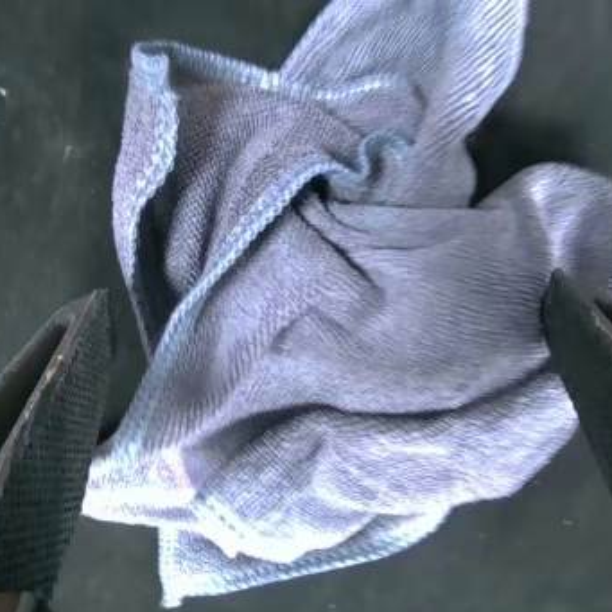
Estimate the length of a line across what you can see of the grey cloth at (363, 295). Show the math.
Actual span ≈ 14.6 cm
Edge pixels: (305, 35), (418, 539)
Span in pixels = √((418 − 305)² + (539 − 35)²) = 517 px
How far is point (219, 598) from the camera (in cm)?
19.0
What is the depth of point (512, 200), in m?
0.132
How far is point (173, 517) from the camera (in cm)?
15.0
